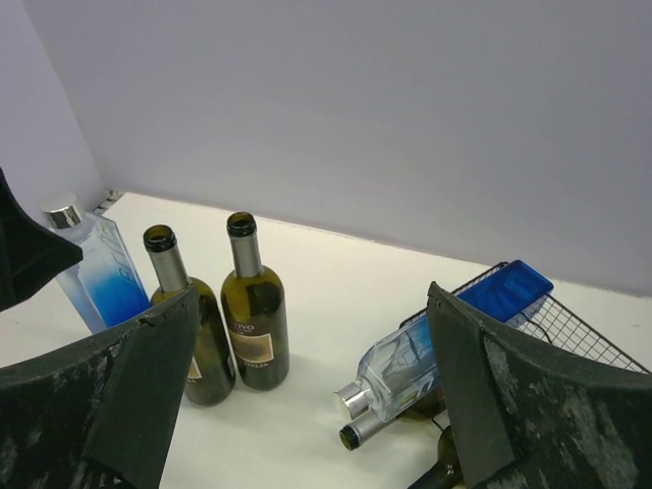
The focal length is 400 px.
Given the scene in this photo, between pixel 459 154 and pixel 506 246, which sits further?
pixel 506 246

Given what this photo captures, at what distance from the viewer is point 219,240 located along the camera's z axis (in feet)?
2.589

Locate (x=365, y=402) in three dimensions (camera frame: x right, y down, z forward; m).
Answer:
(0.036, 0.155, 0.397)

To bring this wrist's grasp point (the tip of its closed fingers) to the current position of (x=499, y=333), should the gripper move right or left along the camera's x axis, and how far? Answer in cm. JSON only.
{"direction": "right", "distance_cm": 4.7}

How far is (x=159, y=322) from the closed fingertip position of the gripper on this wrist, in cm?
5.5

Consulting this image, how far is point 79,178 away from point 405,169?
683 mm

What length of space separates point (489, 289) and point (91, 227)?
0.454 meters

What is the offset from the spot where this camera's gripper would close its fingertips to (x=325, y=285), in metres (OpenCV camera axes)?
(0.000, 0.050, 0.566)

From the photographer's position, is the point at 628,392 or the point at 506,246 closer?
the point at 628,392

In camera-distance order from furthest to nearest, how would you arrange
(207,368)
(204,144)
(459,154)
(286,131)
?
1. (204,144)
2. (286,131)
3. (459,154)
4. (207,368)

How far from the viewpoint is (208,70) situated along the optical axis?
0.660m

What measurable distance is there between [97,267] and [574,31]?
622 mm

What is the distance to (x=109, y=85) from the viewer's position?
2.403 ft

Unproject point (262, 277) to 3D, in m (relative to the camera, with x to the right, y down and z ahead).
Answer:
(-0.073, 0.034, 0.439)

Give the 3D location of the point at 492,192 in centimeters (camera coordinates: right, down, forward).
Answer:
(27.4, -9.2, 66.7)

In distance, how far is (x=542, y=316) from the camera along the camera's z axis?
677mm

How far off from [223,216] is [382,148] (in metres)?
0.372

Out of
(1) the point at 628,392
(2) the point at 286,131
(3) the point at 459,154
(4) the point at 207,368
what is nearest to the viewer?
(1) the point at 628,392

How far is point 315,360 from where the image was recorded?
0.607 meters

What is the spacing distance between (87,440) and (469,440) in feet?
0.297

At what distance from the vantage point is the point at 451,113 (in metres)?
0.600

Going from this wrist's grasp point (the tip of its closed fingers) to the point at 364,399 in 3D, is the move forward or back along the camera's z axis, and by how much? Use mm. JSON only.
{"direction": "forward", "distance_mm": 248}

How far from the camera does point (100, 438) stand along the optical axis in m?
0.086

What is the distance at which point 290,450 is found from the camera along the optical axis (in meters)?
0.512

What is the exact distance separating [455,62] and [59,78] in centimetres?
72.0

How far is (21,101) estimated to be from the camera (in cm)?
69.2

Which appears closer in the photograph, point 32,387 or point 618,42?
point 32,387
